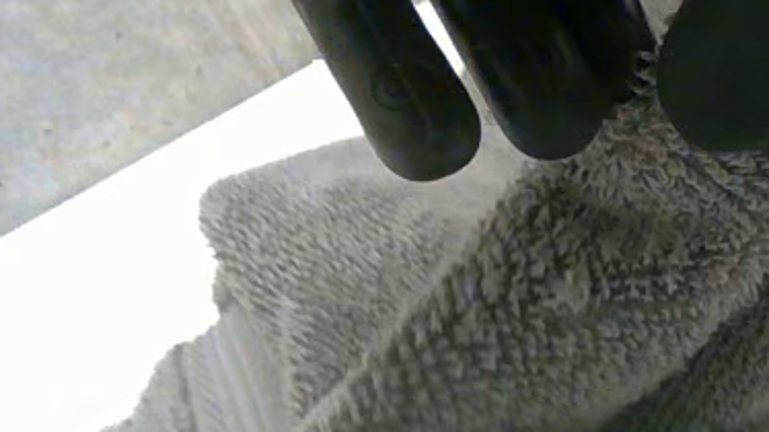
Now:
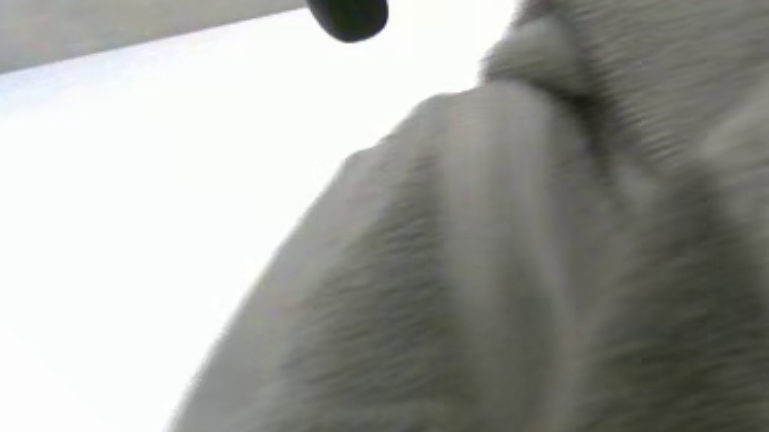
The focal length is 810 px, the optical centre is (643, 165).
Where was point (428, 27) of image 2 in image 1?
[166, 214]
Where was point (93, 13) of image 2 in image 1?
out of view
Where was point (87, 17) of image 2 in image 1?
out of view
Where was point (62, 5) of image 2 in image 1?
out of view
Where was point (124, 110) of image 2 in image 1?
out of view
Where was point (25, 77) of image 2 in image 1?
out of view
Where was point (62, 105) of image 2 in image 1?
out of view
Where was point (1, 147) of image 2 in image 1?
out of view
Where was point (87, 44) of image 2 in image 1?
out of view
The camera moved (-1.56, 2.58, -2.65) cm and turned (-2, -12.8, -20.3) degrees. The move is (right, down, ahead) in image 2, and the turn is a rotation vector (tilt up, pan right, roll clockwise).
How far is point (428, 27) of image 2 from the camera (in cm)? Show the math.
In image 1: (166, 214)
Lens distortion: small
Without the rotation = (166, 214) rotated by (2, 12.8, 20.3) degrees = (397, 60)
Shift in y = 60 - 27 = 33 px
Pixels from centre = 60 - 165 = -105 px
Depth = (focal length × move down - pixels from centre × move ahead) / shift = (810 × 2.58 - (-105) × (-2.65)) / 33 = (2089.8 - 278.25) / 33 = 1811.55 / 33 = 54.9 cm
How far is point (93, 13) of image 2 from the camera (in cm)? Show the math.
In image 1: out of view, so can't triangulate
Depth ≈ 65.0 cm
